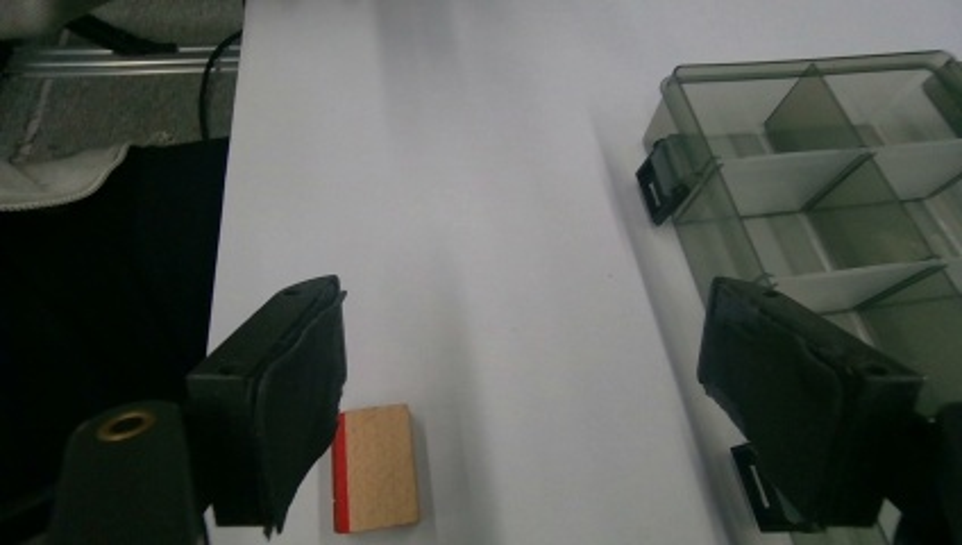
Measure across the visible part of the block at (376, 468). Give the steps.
True size ≈ 2.4 cm
Endpoints: (334, 472), (413, 465)
Size in pixels = sqrt((413 - 334)^2 + (472 - 465)^2) = 79 px
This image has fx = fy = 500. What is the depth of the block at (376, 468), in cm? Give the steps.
Distance from the camera = focal length * true size / size in pixels = 500 * 2.4 / 79 = 15.2 cm
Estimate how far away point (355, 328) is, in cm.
18.6
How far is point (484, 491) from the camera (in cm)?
16.3
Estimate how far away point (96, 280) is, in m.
0.278
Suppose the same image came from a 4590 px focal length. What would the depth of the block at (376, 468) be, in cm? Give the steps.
Distance from the camera = focal length * true size / size in pixels = 4590 * 2.4 / 79 = 139.4 cm
